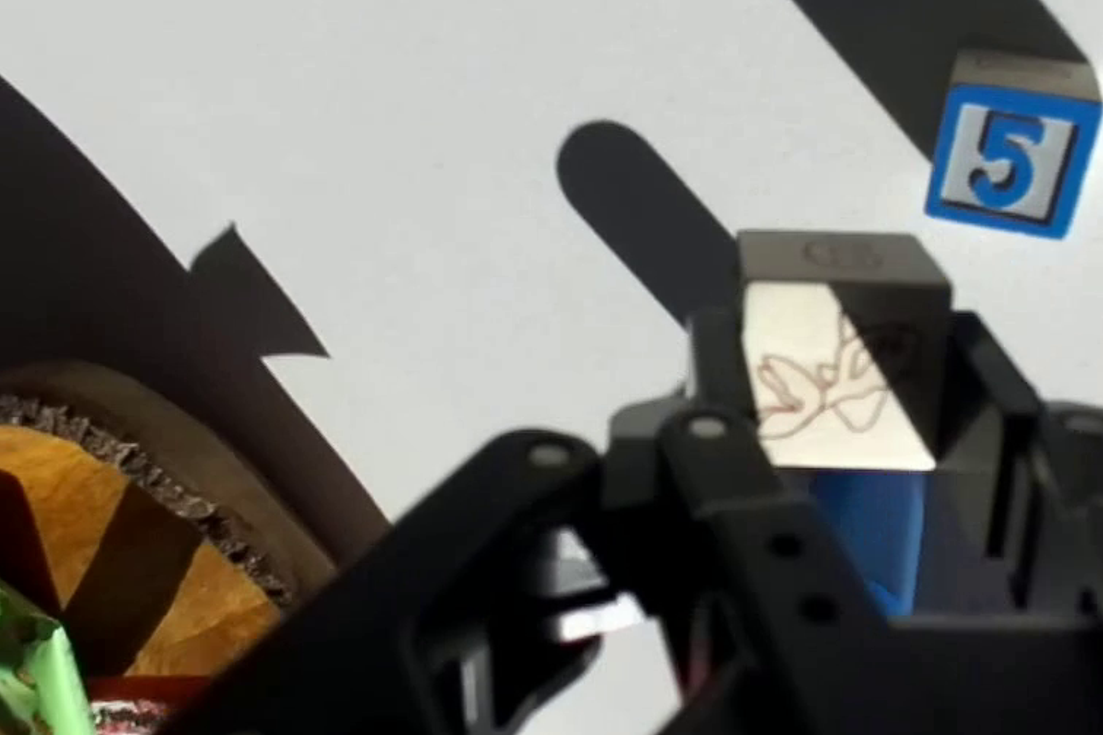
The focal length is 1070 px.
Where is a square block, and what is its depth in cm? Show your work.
Pixel: (1022, 107)
Opposite edges: (941, 128), (1091, 155)
Span in the image = √((1091 − 941)² + (155 − 128)²) = 152 px
Physical span ≈ 2.9 cm
Distance = focal length × physical span / span in the image = 1070 × 2.9 / 152 = 20.4 cm
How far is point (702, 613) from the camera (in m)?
0.105
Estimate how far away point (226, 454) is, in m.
0.309
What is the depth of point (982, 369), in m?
0.145
